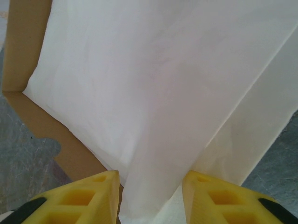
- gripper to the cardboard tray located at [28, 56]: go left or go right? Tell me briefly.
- Should be left.
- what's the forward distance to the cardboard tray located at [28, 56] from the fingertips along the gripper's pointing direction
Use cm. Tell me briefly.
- Approx. 15.3 centimetres.
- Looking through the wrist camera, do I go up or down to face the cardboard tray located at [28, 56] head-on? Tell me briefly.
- Up, as the camera sees it.
